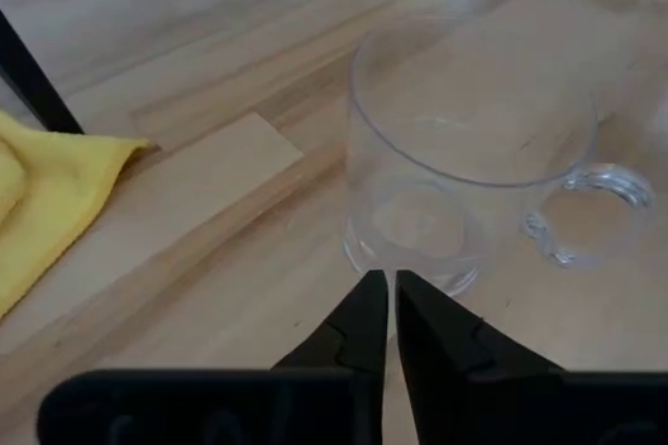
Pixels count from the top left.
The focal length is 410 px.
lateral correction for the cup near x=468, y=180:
right
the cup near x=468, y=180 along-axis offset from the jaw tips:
0.094 meters
